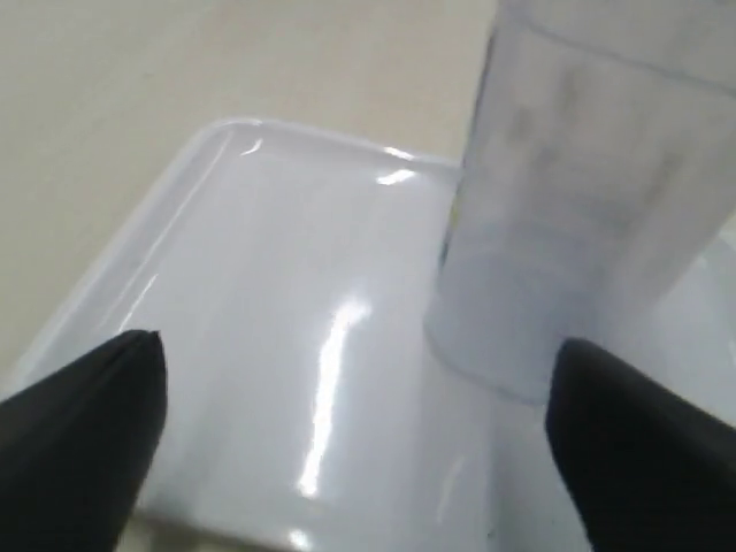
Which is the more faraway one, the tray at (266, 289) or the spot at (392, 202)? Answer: The spot at (392, 202)
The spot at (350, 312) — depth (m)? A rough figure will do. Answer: 0.21 metres
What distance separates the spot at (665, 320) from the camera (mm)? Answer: 225 millimetres
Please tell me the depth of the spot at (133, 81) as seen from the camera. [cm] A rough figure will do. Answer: 29 centimetres
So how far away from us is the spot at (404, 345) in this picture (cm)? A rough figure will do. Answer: 20 centimetres
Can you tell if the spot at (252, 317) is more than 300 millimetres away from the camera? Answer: No
